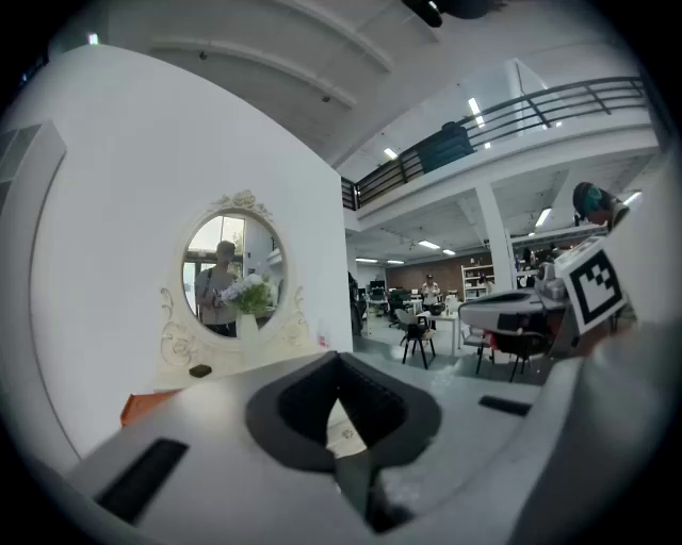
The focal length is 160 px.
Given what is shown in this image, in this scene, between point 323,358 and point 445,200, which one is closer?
point 323,358

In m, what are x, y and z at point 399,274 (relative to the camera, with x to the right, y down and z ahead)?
(1.918, 0.029, 4.959)

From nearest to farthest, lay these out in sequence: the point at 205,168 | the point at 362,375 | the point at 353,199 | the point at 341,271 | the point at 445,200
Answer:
the point at 362,375 < the point at 205,168 < the point at 341,271 < the point at 445,200 < the point at 353,199

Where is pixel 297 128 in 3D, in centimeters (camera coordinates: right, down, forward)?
(-111.5, -393.9, 341.0)

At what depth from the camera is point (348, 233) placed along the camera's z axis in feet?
12.18

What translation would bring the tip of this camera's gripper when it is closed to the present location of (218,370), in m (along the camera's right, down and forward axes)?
(-0.463, 0.319, 0.360)

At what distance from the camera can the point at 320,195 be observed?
100.1cm

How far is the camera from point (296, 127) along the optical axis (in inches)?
132.82

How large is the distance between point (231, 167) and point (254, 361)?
885mm

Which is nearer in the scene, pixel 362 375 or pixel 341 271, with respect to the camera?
pixel 362 375

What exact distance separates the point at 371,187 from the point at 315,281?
10.977 ft

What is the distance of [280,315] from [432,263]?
5.44 meters

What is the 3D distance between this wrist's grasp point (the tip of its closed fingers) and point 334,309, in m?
0.88

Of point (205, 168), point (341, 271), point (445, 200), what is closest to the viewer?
point (205, 168)

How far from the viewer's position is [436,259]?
16.154ft

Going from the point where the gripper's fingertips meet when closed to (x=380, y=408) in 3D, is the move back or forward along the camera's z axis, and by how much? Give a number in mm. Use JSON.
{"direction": "back", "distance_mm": 48}

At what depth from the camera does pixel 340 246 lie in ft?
3.56

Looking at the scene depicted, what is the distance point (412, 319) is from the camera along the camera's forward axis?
217.4cm

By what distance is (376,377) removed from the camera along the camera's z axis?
7.1cm

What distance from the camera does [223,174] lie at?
583 millimetres

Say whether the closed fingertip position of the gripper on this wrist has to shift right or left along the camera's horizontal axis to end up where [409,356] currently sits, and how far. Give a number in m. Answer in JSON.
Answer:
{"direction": "right", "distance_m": 1.107}

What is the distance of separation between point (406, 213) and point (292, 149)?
2519 millimetres

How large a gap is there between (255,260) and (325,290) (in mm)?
425

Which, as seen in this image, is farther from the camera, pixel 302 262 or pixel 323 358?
pixel 302 262

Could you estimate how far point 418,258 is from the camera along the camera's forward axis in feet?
16.13

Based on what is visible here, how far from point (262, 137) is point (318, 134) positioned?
14.209 feet

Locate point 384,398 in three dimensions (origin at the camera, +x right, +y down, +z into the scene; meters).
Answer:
(0.020, 0.057, 0.060)
